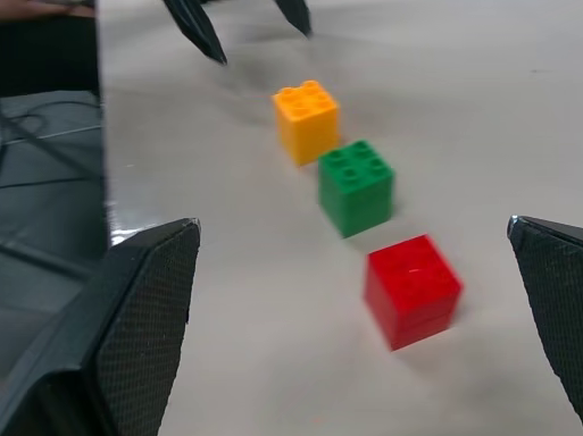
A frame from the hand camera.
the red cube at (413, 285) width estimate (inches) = 1.6
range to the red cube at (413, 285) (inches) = 7.3
